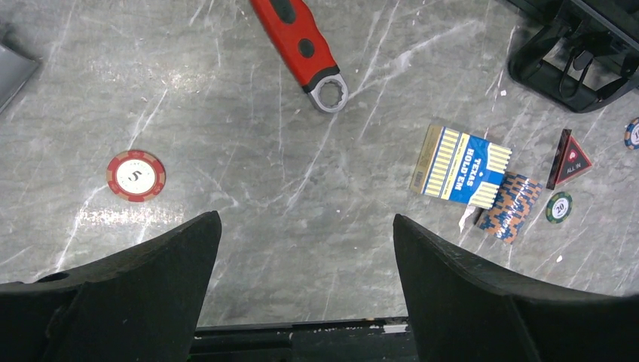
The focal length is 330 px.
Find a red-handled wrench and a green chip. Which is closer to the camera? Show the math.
Red-handled wrench: at (285, 15), depth ≈ 23.6 cm
Green chip: at (560, 204), depth ≈ 39.2 cm
Depths: 23.6 < 39.2
Closer to the camera: red-handled wrench
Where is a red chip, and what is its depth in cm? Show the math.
Position in the image: (136, 175)
Edge pixels: (136, 150), (136, 201)
Size in pixels = 201 - 150 = 51 px
Physical size ≈ 4.0 cm
Depth = focal length × physical size / size in pixels = 330 × 4.0 / 51 = 25.9 cm
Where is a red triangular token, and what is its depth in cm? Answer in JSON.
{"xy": [571, 164], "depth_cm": 37.3}
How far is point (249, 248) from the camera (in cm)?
28.8
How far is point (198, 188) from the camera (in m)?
0.26
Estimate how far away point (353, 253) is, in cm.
32.2
